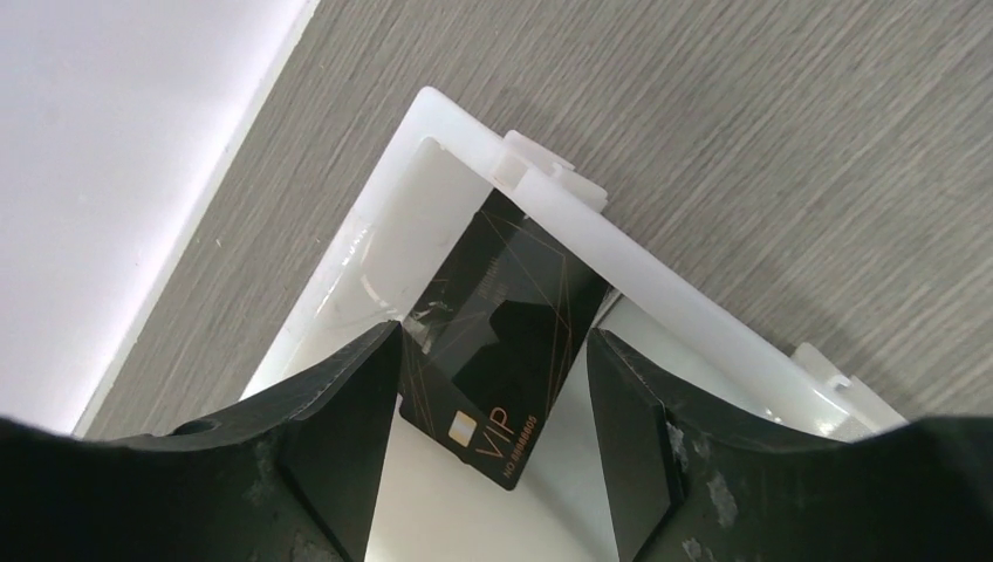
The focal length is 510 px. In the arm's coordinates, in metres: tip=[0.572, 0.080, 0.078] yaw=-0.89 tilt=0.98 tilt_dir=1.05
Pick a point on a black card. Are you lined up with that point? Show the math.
Black card: at (515, 293)
Going straight down, the gripper lands at: (528, 332)
Offset right in the image ≈ -0.004 m
Offset up in the image ≈ 0.012 m
Image right, in the arm's axes = (cos(yaw), sin(yaw)) = (cos(-0.89), sin(-0.89)) = (0.629, -0.777)
Image up, in the arm's axes = (-sin(yaw), cos(yaw)) = (0.777, 0.629)
Move = offset right * image right + offset up * image up = -0.004 * (0.629, -0.777) + 0.012 * (0.777, 0.629) = (0.007, 0.011) m
Goal = tip + move = (0.572, 0.080) + (0.007, 0.011) = (0.579, 0.091) m
Distance to move = sqrt(0.007^2 + 0.011^2) = 0.013 m
Lined up (within 0.02 m)? 0.013 < 0.02, so yes
